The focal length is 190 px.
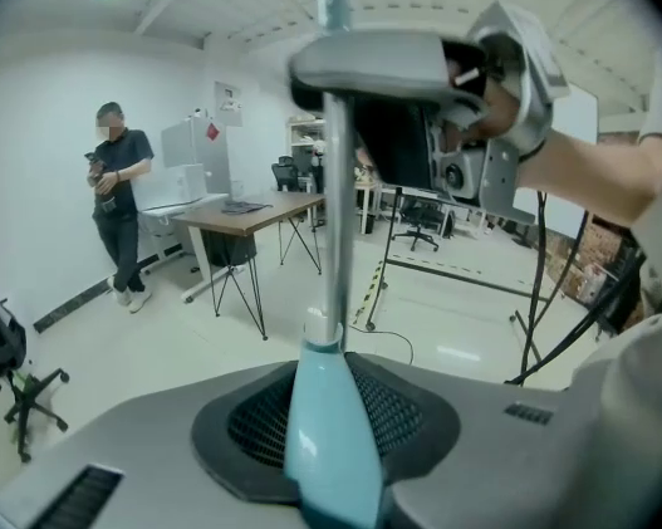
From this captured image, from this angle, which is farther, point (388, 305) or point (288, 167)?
point (288, 167)

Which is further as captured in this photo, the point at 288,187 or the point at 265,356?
the point at 288,187

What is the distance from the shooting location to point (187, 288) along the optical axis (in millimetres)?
1425

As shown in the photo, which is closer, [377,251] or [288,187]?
[377,251]

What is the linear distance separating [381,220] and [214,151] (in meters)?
2.98

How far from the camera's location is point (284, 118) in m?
3.09

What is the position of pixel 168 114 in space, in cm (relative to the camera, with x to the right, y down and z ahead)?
(-171.0, -162.1, 129.7)

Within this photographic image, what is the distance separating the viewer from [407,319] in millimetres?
1303

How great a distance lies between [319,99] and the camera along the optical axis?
9.7cm

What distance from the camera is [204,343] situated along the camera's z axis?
973mm

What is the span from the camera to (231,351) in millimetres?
965

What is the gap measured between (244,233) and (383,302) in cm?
117.5

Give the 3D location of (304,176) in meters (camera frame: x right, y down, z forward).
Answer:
(-0.504, -1.728, 3.485)

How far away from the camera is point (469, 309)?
4.612 ft

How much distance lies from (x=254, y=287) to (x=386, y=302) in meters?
1.01

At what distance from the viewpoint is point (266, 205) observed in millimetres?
1015

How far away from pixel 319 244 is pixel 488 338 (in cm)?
199.1

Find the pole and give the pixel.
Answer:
(331, 450)
